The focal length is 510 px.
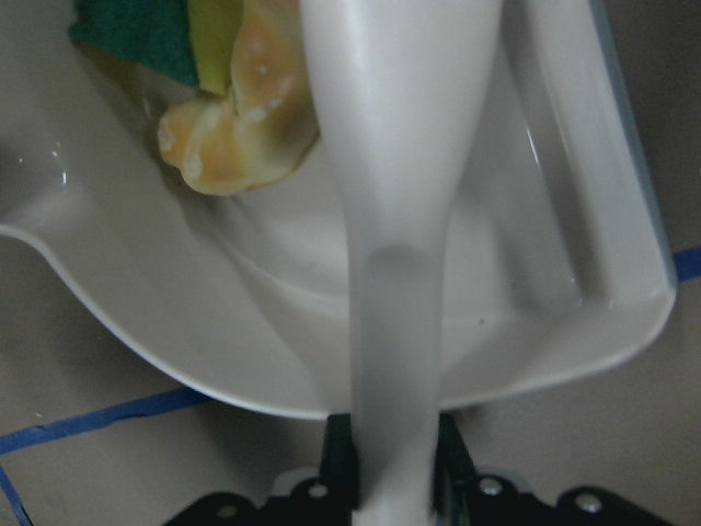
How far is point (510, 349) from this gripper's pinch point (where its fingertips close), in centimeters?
5.5

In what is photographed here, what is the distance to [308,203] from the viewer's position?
0.189m

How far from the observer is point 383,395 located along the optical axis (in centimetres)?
13.0

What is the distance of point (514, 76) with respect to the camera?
163 millimetres

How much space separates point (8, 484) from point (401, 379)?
283mm

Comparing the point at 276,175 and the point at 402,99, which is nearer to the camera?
the point at 402,99

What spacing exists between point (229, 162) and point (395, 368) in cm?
8.4

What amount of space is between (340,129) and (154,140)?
109 millimetres

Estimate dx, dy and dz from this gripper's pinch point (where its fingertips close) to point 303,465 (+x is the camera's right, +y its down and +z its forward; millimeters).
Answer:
(-35, 33, 70)

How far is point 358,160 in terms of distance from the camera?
114mm

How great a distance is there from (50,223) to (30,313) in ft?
0.396

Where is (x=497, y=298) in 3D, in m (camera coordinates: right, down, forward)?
(0.051, 0.014, 0.185)

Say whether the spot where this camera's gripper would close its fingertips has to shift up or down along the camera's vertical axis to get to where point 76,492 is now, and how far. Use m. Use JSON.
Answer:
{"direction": "down", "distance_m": 0.067}

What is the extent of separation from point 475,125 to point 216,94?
8.9 centimetres

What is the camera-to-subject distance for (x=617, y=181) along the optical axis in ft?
0.531

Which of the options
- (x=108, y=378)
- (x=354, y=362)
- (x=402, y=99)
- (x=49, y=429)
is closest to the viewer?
(x=402, y=99)

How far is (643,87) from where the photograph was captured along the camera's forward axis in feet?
0.505

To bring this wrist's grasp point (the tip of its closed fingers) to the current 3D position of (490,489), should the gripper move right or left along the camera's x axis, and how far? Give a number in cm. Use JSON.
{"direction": "right", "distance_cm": 1.9}

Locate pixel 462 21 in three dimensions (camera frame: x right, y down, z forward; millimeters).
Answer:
(22, -49, 105)

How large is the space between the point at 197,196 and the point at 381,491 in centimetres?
12.4

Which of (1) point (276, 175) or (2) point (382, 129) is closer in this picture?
(2) point (382, 129)

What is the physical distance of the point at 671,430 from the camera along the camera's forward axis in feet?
0.590

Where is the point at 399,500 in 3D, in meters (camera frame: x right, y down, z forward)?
(0.011, 0.063, 0.132)

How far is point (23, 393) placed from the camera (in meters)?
0.264

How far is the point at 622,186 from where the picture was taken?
0.162 meters

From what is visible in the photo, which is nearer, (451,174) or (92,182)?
(451,174)

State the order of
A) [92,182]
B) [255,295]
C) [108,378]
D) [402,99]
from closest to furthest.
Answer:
[402,99] → [92,182] → [255,295] → [108,378]
